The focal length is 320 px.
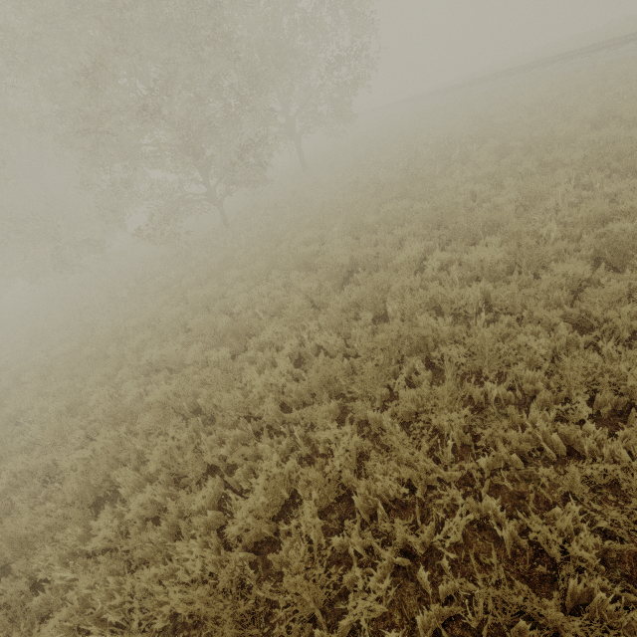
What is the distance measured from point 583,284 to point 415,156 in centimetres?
1127

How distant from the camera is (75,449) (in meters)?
6.20

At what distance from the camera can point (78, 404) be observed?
302 inches

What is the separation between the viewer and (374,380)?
4664 millimetres

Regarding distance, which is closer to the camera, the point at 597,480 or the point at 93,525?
the point at 597,480

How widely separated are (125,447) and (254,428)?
254 centimetres

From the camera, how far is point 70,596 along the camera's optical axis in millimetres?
3846

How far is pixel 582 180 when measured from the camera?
7258 millimetres

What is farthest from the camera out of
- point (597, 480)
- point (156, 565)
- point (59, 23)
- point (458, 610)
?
point (59, 23)

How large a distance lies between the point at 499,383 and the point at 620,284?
2.13 metres

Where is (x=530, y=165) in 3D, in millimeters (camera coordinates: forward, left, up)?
(8438, -5629, 4047)

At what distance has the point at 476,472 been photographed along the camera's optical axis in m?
3.52

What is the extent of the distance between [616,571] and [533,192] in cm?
704

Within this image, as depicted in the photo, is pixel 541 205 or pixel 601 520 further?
pixel 541 205

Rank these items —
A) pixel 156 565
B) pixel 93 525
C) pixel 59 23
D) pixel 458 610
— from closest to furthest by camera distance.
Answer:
pixel 458 610 → pixel 156 565 → pixel 93 525 → pixel 59 23

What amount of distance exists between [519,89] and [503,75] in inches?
212

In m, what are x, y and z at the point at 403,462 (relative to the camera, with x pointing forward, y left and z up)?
(3.70, -0.99, -1.67)

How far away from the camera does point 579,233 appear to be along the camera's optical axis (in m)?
5.75

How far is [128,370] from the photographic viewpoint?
316 inches

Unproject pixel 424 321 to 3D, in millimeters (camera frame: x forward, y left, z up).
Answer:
(4961, -1651, -54)

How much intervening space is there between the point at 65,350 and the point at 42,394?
2.19m

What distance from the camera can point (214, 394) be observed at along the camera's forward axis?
19.5ft

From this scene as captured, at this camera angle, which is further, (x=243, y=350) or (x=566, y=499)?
(x=243, y=350)
